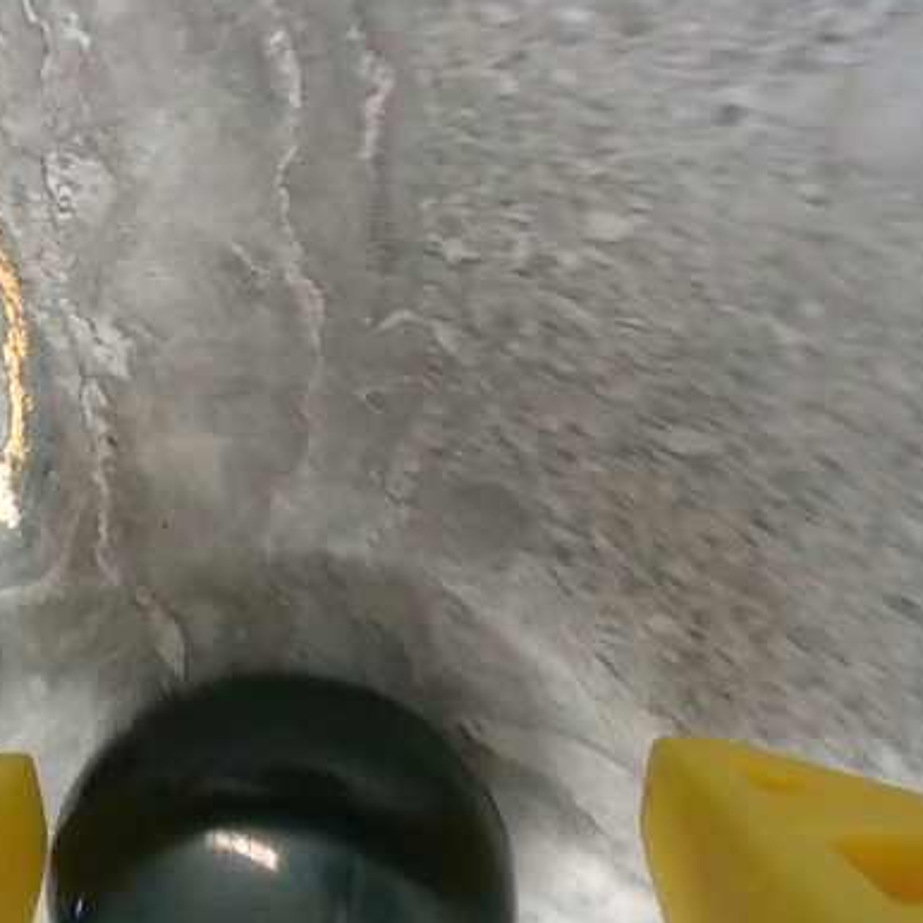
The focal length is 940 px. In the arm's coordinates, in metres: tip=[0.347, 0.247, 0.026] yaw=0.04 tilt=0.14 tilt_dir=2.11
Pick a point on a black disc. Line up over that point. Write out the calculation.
Black disc: pixel (283, 840)
Where the gripper would land: (341, 787)
Offset right in the picture ≈ -0.005 m
Offset up in the picture ≈ -0.002 m
Picture right, in the arm's axes = (cos(yaw), sin(yaw)) = (cos(0.04), sin(0.04)) = (0.999, 0.040)
Picture up, in the arm's axes = (-sin(yaw), cos(yaw)) = (-0.040, 0.999)
Move = offset right × picture right + offset up × picture up = -0.005 × (0.999, 0.040) + (-0.002) × (-0.040, 0.999) = (-0.005, -0.002) m
Target = tip + move = (0.347, 0.247) + (-0.005, -0.002) = (0.342, 0.245) m
Length of the move = √((-0.005)² + (-0.002)²) = 0.005 m
Lined up already (within 0.02 m)? 0.005 < 0.02, so yes
